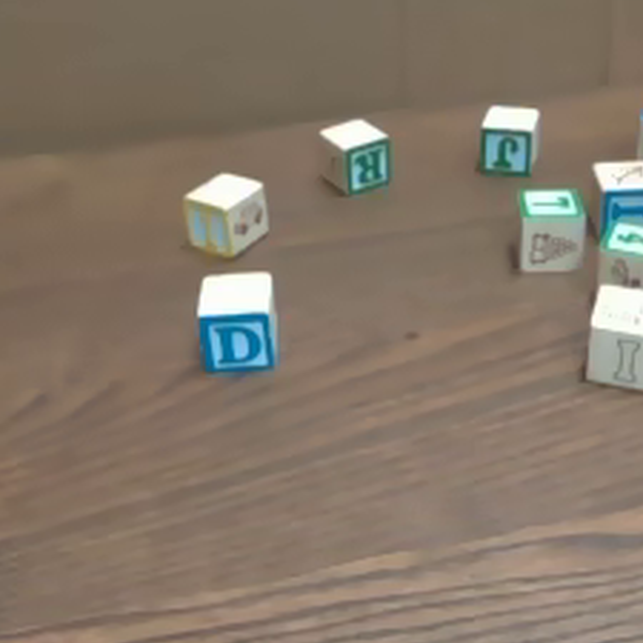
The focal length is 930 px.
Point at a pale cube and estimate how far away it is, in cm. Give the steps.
Pixel: (632, 315)
Endpoints: (624, 388), (636, 289)
Size in pixels = √((636 − 624)² + (388 − 289)²) = 100 px
True size ≈ 4.0 cm
Depth = focal length × true size ÷ size in pixels = 930 × 4.0 ÷ 100 = 37.2 cm
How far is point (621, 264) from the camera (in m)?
0.411
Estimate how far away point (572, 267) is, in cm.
45.2
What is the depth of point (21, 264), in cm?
48.4
